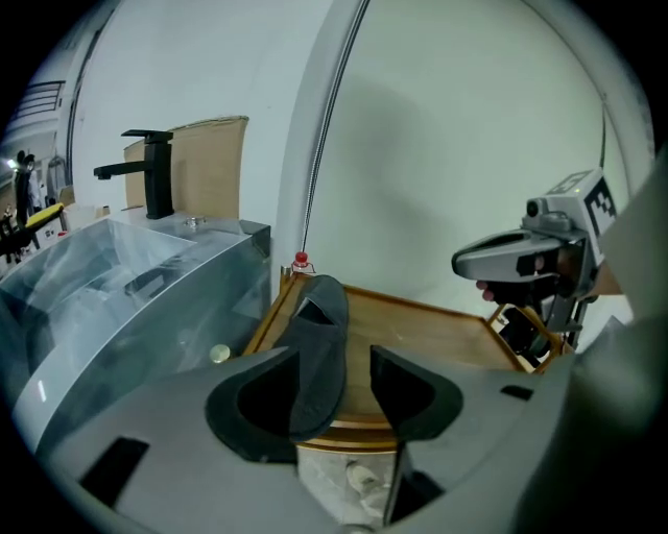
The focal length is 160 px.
1. How far do you reckon the spot at (200, 291) is from the spot at (332, 299)? Give it in inches. Just the number.
8.0
2. Note to self: check how much farther the spot at (385, 214) is from the camera than the spot at (200, 291). Give it in inches. Just the number.
12.2
3. What is the depth value of the spot at (332, 299)? Give it in inches. Just the number.
11.2
4. Tell me which of the spot at (350, 356) and the spot at (429, 344) sits nearer to the lens.
spot at (350, 356)
5. Between the spot at (344, 413) and the spot at (263, 183), which is nearer the lens?
spot at (344, 413)
